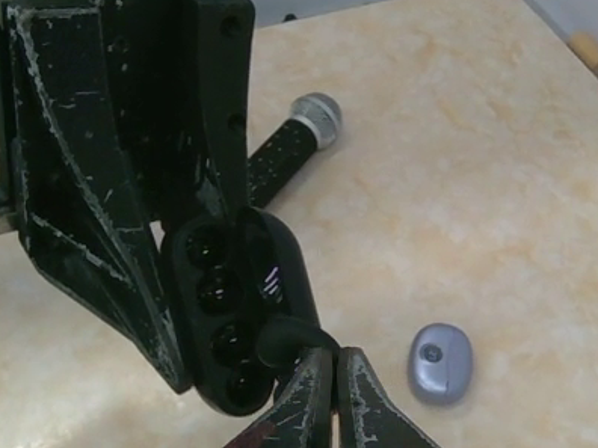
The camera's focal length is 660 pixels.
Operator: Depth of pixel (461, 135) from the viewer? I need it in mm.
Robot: It's 649 mm away.
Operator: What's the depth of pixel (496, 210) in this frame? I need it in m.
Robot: Roughly 0.590 m from the viewpoint.
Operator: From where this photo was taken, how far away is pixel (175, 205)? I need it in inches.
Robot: It's about 10.0 in away.
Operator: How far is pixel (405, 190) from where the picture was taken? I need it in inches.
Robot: I'd say 23.7 in.
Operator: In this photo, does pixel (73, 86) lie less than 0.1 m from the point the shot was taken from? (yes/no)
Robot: no
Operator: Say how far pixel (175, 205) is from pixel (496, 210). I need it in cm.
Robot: Around 40.5 cm, point to point.
